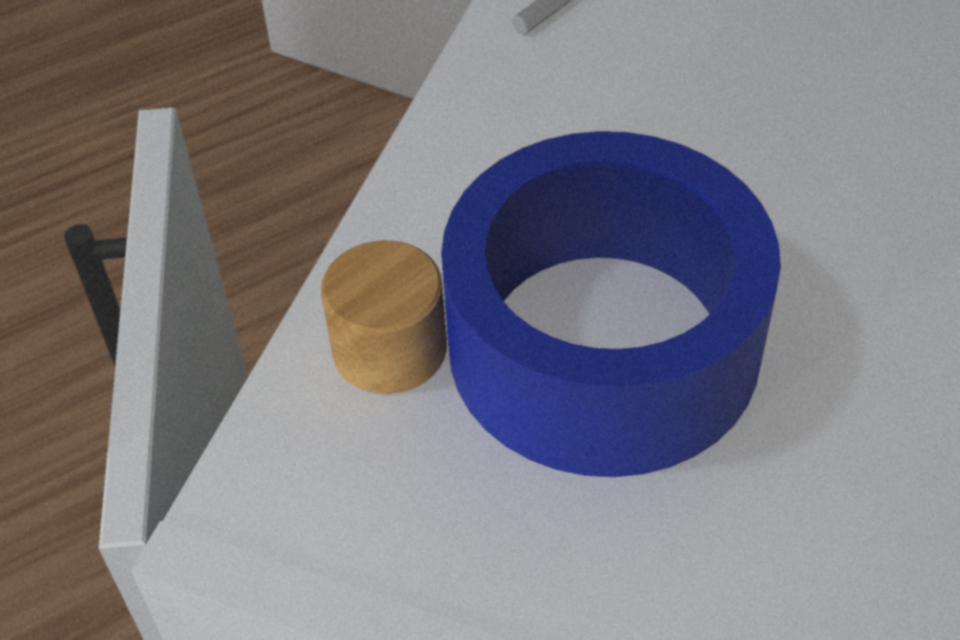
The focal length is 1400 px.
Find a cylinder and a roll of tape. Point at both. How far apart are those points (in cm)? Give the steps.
Cylinder: at (385, 316), depth ≈ 43.0 cm
Roll of tape: at (608, 219), depth ≈ 47.1 cm
Offset in the image plane ≈ 7.9 cm
Depth offset = 47.1 − 43.0 = 4.1 cm
Distance = √(offset in the image plane² + depth offset²) = √(7.9² + 4.1²) = 8.9 cm
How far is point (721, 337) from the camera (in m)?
0.403
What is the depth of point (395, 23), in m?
0.785
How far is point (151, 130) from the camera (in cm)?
53.3
